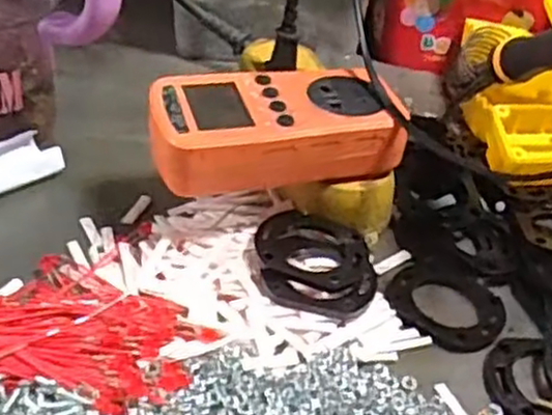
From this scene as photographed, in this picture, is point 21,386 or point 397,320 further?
point 397,320

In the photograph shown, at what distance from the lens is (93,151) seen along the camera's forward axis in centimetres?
47.5

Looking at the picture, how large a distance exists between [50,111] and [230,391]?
242mm

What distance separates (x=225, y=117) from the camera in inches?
14.75

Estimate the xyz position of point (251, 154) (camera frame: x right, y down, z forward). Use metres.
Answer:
(-0.012, -0.025, 0.365)

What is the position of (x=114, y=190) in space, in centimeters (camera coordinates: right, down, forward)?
(-9.3, -1.0, 44.5)

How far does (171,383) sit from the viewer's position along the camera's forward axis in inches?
12.84

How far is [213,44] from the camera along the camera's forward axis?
600 millimetres

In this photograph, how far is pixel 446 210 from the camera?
44.7 centimetres

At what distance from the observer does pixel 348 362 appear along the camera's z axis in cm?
34.6

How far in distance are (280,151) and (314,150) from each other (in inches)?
0.69

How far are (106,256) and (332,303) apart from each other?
118 millimetres

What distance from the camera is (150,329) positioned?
34.3cm

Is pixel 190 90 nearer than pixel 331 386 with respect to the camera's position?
No

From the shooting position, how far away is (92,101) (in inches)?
21.04

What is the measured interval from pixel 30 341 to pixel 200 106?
137mm

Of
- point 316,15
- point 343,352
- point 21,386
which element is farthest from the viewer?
point 316,15

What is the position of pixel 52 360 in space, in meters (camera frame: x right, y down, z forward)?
(-0.094, 0.064, 0.324)

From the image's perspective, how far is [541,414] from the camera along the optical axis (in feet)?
1.09

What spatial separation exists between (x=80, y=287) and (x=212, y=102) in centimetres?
11.2

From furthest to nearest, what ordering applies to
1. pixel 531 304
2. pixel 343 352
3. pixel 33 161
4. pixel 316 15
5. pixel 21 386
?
1. pixel 316 15
2. pixel 33 161
3. pixel 531 304
4. pixel 343 352
5. pixel 21 386

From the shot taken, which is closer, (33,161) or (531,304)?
(531,304)

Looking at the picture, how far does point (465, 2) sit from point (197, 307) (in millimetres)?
351
